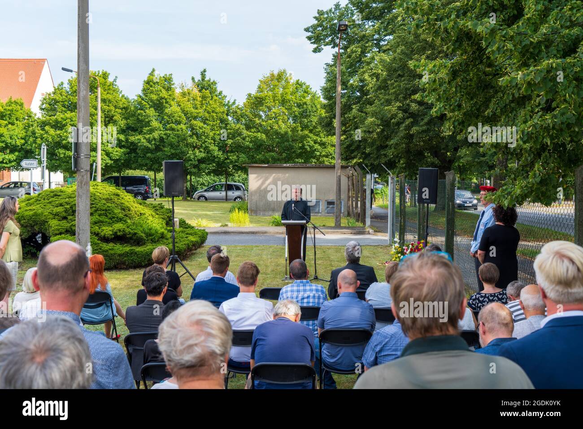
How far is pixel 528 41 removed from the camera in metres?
6.51

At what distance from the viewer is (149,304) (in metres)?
5.22

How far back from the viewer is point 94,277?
618 cm

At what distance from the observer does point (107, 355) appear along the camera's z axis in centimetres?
262

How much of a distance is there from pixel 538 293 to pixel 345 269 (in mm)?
1850

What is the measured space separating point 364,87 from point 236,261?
18.1m

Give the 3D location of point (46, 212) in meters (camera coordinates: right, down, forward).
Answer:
(-5.76, -0.05, 12.54)

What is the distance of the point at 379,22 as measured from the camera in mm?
29984

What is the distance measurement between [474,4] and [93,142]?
39255mm

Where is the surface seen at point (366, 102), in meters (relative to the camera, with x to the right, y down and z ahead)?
(4.00, -6.00, 28.61)

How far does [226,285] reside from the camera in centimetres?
603

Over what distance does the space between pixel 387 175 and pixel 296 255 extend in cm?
2232

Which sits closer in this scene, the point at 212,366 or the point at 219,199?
the point at 212,366

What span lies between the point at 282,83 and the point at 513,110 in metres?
35.8

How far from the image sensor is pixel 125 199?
46.3 feet

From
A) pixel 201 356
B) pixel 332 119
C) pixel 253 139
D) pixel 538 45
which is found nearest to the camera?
pixel 201 356

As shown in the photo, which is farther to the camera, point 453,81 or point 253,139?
point 253,139

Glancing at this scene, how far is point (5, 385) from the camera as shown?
1740 millimetres

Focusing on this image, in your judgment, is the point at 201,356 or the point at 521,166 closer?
the point at 201,356

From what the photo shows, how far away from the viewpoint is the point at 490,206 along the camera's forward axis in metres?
7.82

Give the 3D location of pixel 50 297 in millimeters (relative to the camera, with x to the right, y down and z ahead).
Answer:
(-1187, 408, 2629)

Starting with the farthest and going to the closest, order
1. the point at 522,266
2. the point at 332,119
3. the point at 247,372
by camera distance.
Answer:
the point at 332,119, the point at 522,266, the point at 247,372

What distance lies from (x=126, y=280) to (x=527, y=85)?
8046mm
